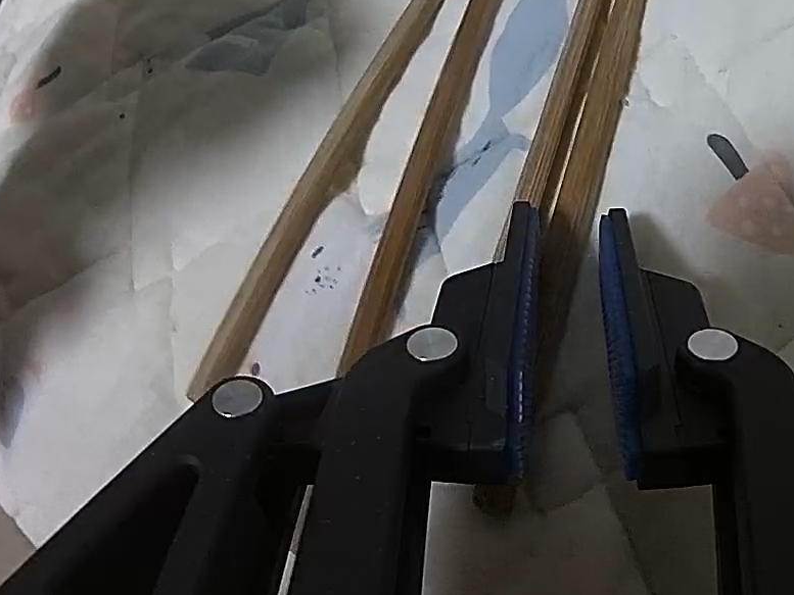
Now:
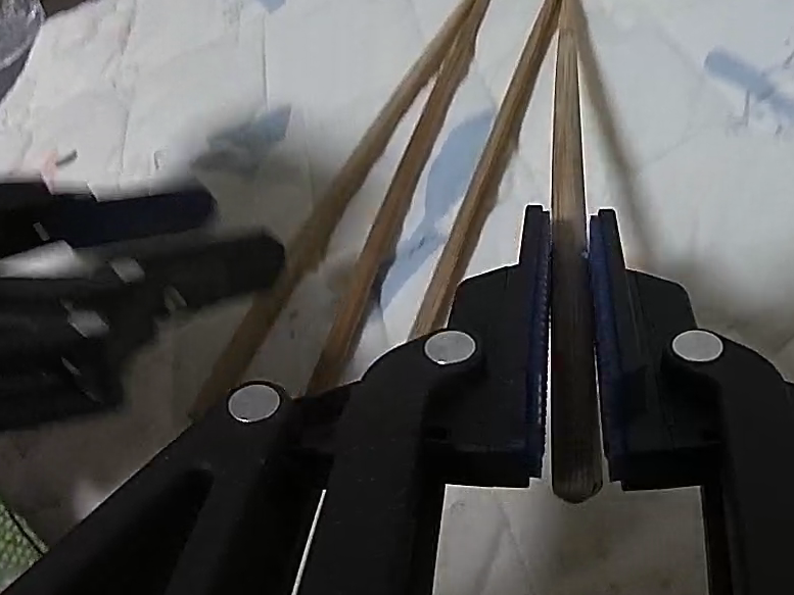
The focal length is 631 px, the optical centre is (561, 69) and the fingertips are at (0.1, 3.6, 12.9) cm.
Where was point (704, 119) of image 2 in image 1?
out of view
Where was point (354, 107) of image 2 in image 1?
out of view
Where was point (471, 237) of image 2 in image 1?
[566, 132]
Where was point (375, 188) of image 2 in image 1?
[421, 80]
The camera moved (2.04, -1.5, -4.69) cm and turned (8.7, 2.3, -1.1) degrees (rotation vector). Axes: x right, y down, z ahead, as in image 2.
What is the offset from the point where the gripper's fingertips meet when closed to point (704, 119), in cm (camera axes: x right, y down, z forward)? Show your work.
In image 1: out of view, so can't triangulate
Depth by eye: about 22.1 cm
Right of the camera = (x - centre x) * depth / focal length = (704 - 561) * 22.1 / 631 = 5.0 cm
Down from the camera = (y - centre y) * depth / focal length = (119 - 69) * 22.1 / 631 = 1.8 cm
From the fingertips = (right, down, depth) - fingertips = (5.0, 1.8, 22.1) - (0.1, 3.6, 12.9) = (4.9, -1.8, 9.2) cm
Would the fingertips close on that exact spot? no
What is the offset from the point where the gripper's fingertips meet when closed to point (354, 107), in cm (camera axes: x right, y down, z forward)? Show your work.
In image 1: out of view, so can't triangulate
Depth by eye: about 24.4 cm
Right of the camera: about -8.4 cm
Down from the camera: about 1.5 cm
From the fingertips = (right, down, depth) - fingertips = (-8.4, 1.5, 24.4) - (0.1, 3.6, 12.9) = (-8.5, -2.1, 11.5) cm
Would the fingertips close on that exact spot? no
